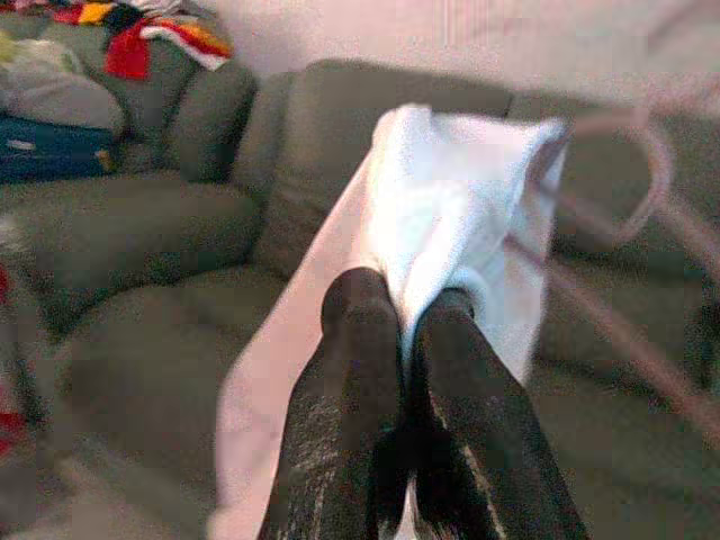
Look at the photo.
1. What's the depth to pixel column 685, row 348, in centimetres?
88.0 centimetres or so.
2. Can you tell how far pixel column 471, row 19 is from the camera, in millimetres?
The camera is 1025 millimetres from pixel column 471, row 19.
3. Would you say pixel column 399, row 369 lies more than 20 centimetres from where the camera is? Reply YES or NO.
NO.
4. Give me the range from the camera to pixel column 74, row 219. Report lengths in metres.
I'd estimate 0.863 metres.
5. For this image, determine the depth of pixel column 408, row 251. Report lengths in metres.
0.086 metres or so.
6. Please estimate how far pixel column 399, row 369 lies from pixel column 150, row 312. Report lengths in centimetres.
roughly 87.2 centimetres
